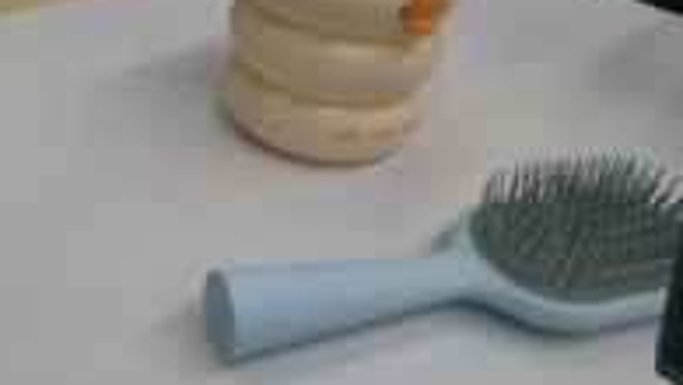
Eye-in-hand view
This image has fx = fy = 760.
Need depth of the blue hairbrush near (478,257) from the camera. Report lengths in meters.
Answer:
About 0.307 meters from the camera.
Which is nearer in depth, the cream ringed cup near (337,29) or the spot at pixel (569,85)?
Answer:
The cream ringed cup near (337,29) is in front.
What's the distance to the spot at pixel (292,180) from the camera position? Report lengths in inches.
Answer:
Estimated at 14.1 inches.
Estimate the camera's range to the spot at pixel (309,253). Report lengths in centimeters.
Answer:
31.7 centimeters from the camera.
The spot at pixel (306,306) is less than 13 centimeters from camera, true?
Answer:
No
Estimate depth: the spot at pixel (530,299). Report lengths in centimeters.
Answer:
The depth is 29.6 centimeters.
